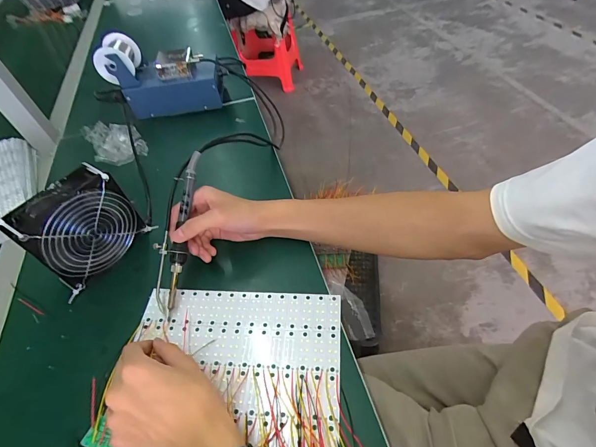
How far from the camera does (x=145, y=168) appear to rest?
0.59 m

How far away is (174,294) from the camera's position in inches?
16.08

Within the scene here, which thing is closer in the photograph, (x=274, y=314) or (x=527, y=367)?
(x=274, y=314)

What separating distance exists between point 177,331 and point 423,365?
38.7 cm

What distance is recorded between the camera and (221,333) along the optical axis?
0.39m

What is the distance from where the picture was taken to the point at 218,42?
3.563 ft

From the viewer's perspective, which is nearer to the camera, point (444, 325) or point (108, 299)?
point (108, 299)

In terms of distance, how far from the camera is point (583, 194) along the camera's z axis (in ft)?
0.92

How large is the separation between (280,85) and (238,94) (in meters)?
1.59

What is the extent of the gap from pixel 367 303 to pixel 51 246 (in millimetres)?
974

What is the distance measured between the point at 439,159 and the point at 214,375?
63.96 inches

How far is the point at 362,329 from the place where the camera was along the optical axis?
42.26 inches

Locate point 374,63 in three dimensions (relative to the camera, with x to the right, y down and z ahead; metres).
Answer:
(0.581, -1.209, 2.527)

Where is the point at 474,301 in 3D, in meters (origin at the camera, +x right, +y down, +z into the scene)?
(0.625, 0.274, 1.146)

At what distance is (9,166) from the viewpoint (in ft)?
1.96

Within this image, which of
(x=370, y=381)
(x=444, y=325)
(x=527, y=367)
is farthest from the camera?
(x=444, y=325)

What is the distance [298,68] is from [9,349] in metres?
2.27

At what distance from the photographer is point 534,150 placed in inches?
65.43

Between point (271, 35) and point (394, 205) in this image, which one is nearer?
point (394, 205)

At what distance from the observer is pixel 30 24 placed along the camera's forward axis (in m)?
1.30

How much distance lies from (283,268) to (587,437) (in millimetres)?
388

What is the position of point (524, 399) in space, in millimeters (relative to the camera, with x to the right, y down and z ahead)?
(286, 222, 405)

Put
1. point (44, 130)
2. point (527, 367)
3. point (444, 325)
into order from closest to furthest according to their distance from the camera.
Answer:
point (527, 367) → point (44, 130) → point (444, 325)
